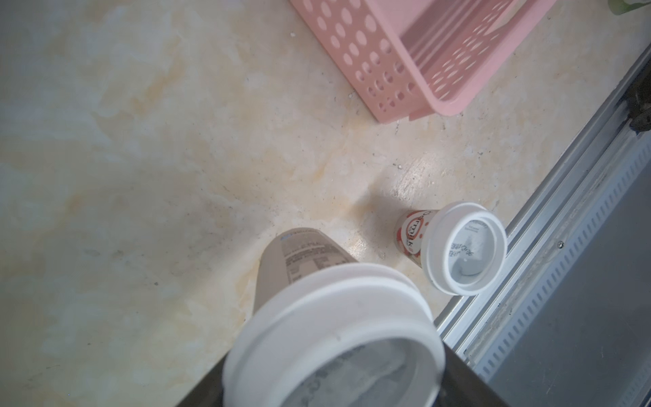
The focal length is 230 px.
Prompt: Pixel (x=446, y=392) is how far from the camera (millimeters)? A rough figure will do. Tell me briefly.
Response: Its depth is about 72 mm.

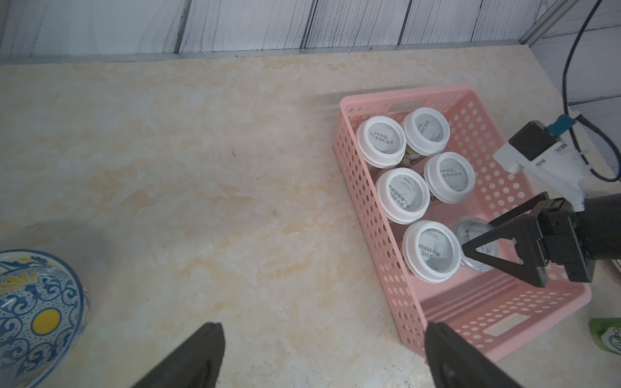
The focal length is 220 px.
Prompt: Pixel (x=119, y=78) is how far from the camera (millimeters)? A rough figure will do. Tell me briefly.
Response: Its depth is about 328 mm.

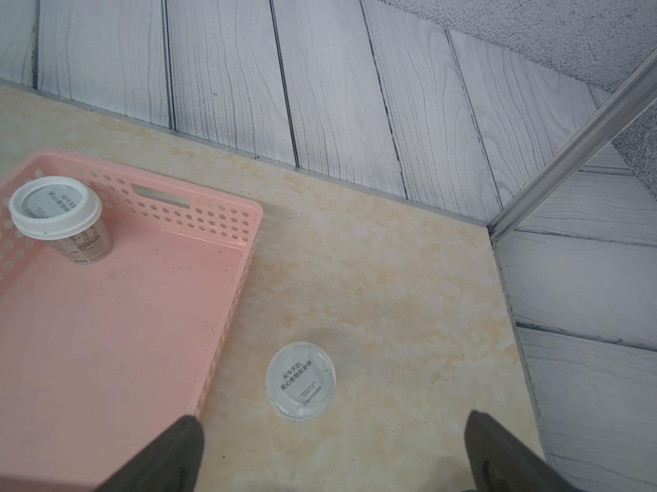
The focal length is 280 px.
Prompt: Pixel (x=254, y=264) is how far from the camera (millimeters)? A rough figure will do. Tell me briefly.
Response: Its depth is about 392 mm.

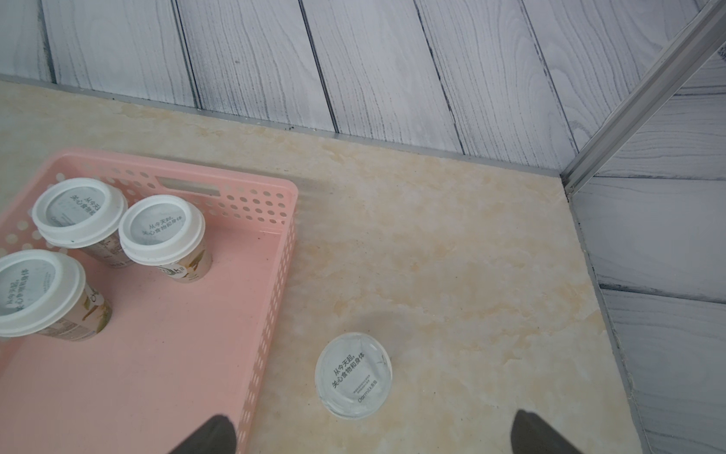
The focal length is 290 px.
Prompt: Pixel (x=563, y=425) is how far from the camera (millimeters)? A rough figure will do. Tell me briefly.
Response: Its depth is about 300 mm.

